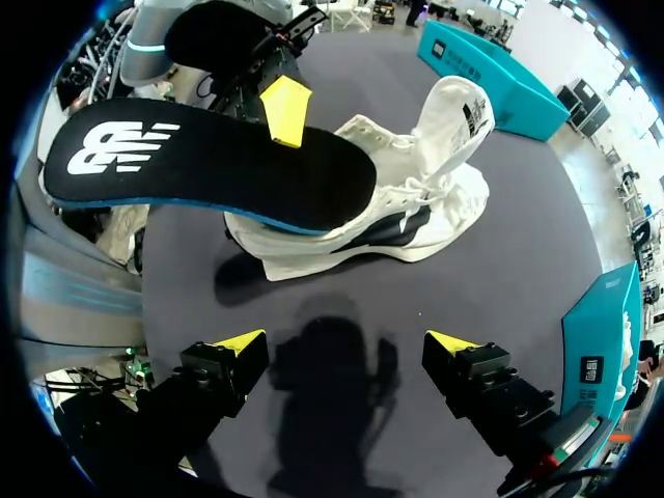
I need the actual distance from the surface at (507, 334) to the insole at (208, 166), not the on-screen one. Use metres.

0.348

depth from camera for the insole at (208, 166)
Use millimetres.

78

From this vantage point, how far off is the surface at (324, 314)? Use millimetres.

221

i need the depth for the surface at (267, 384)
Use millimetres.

195

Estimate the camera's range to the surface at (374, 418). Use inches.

7.5

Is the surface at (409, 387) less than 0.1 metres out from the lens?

no

